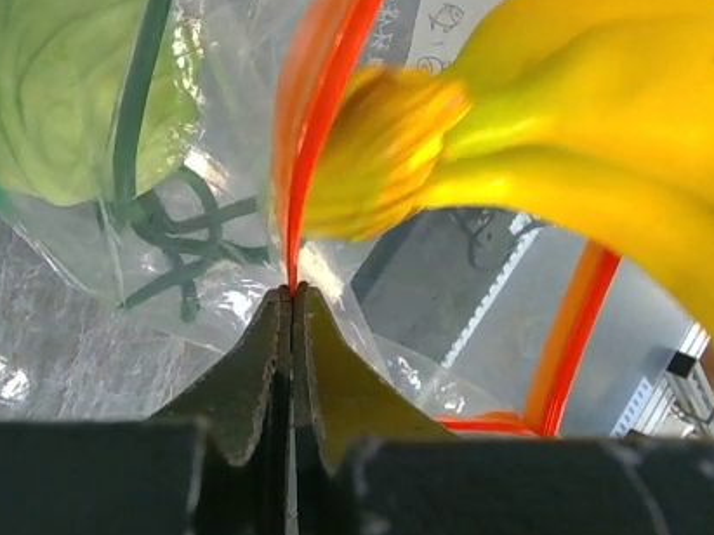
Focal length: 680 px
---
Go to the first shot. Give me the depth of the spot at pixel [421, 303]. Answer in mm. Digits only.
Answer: 519
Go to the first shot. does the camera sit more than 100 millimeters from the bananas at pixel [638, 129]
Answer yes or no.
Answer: yes
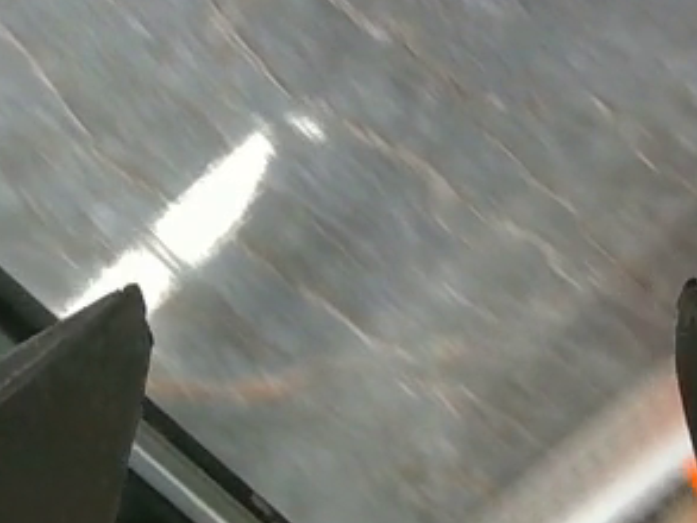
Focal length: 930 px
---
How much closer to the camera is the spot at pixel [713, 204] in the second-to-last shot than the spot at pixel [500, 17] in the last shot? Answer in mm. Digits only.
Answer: 197
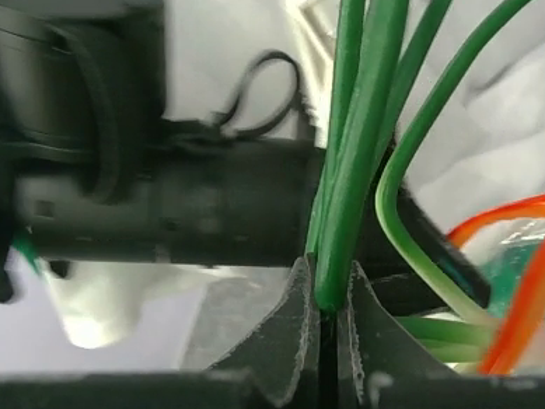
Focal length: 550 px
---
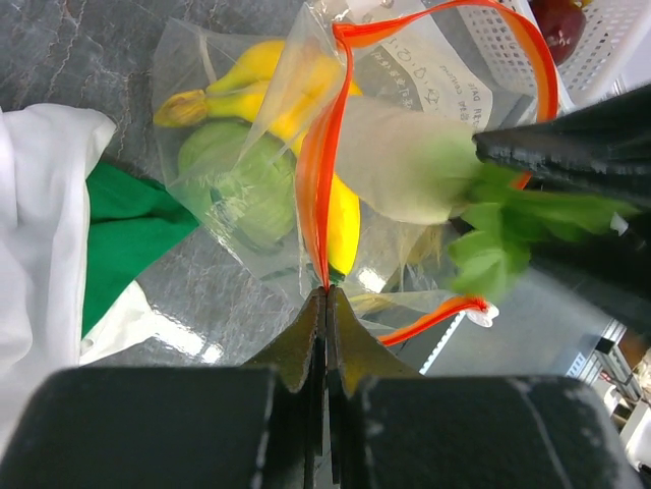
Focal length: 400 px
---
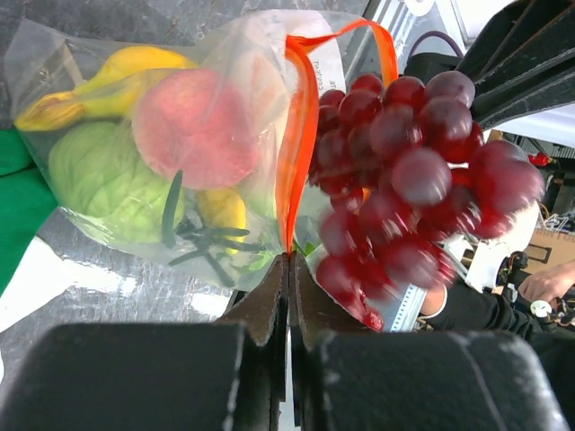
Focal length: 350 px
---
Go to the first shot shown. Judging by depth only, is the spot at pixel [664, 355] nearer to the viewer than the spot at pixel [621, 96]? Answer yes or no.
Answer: no
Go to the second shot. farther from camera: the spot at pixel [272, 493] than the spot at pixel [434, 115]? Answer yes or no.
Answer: yes
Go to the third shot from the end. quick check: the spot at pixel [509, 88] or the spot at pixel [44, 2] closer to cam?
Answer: spot at pixel [44, 2]
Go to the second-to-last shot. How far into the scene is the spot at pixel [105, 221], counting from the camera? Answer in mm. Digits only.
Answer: 291
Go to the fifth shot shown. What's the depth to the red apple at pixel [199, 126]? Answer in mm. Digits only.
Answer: 192
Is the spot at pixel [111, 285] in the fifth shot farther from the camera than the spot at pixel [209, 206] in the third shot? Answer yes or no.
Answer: yes
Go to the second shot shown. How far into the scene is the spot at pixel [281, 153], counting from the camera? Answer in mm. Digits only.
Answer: 378
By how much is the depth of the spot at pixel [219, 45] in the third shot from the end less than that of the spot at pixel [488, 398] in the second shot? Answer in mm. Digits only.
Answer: 59
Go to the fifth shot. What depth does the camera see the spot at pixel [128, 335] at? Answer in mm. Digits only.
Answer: 33
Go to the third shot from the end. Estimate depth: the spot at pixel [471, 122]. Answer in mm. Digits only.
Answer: 449
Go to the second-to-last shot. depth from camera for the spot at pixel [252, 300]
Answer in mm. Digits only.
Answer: 390
